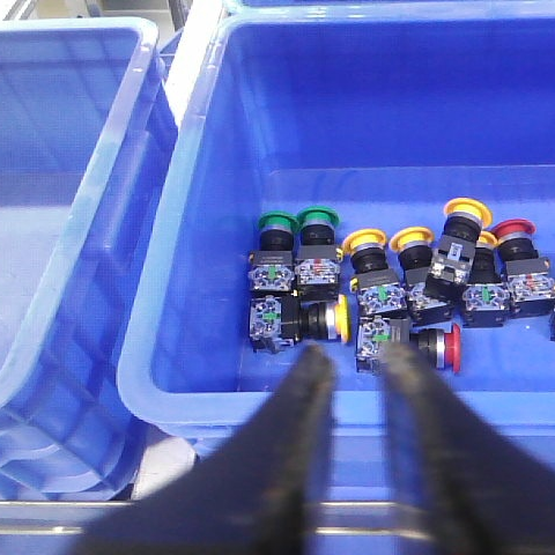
- Compared to the red button at (452, 348), is the yellow button at (343, 320) more to the left or to the right in this photo?
- left
- Would a 10 cm forward shift leave the gripper's fingertips short of the yellow button at (343, 320)? Write 1 for yes and 0 for no.
- 1
